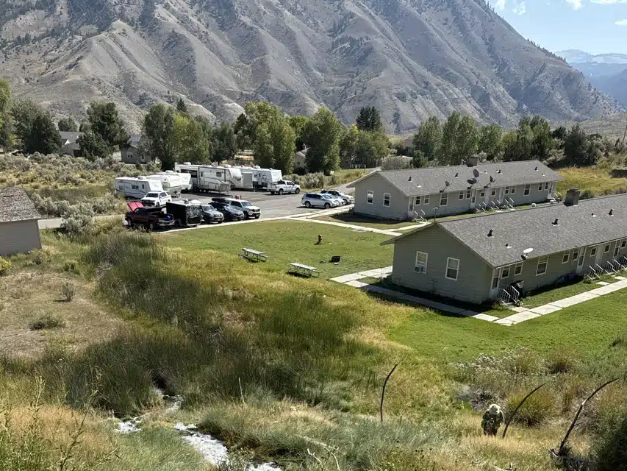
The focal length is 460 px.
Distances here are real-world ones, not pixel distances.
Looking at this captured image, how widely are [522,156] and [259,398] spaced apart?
71541mm

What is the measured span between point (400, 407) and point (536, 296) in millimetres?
16436

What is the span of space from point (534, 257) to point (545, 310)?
3.11 metres

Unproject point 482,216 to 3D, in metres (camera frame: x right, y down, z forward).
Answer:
(9.71, -1.08, 26.65)

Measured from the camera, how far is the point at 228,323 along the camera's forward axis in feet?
57.3

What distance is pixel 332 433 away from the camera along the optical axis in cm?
804

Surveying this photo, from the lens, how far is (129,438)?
7820mm

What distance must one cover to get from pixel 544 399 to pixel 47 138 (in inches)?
3403

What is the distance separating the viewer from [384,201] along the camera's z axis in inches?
1762

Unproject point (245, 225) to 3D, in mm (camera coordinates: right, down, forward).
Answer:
(-5832, -857, 39915)

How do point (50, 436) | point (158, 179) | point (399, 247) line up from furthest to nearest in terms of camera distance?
1. point (158, 179)
2. point (399, 247)
3. point (50, 436)

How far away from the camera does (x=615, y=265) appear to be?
30.3m

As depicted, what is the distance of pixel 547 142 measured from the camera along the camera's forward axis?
70642 mm

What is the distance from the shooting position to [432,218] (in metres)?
45.3

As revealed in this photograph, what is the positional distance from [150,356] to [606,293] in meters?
24.0

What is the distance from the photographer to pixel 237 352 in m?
13.6

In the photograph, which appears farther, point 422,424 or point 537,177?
point 537,177

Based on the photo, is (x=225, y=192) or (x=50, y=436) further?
(x=225, y=192)

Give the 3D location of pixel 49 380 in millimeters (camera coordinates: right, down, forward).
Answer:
(-5871, 3213, 10281)

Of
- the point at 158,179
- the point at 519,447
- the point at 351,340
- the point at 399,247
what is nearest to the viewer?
the point at 519,447

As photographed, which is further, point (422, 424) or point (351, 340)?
point (351, 340)

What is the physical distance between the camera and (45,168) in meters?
60.6

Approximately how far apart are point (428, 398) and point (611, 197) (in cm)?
3089
